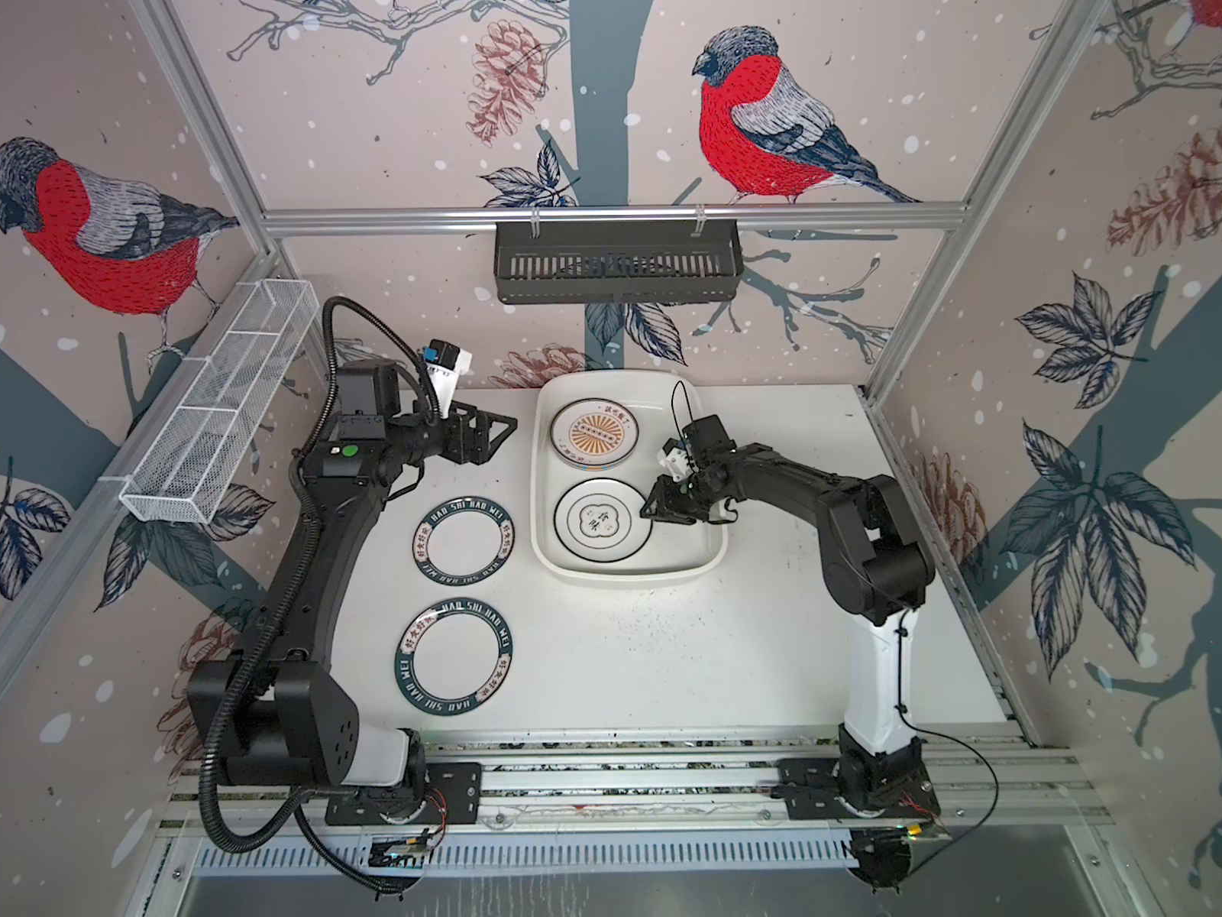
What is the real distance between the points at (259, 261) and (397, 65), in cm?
40.3
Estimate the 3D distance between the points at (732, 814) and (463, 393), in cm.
92.5
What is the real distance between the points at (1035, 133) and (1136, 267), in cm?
30.9
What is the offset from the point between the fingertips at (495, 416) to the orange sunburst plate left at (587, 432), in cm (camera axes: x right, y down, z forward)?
13.4, 1.7, 34.9
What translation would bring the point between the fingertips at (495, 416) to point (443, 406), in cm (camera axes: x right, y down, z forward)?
-5.3, -1.0, -8.4
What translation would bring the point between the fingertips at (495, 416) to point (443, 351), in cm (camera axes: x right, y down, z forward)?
-4.6, -7.5, -11.0
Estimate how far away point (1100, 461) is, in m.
0.706
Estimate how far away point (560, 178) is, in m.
0.927
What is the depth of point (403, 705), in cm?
82.3
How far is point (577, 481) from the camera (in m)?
1.059
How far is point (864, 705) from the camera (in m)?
0.635
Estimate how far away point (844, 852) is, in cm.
70.8
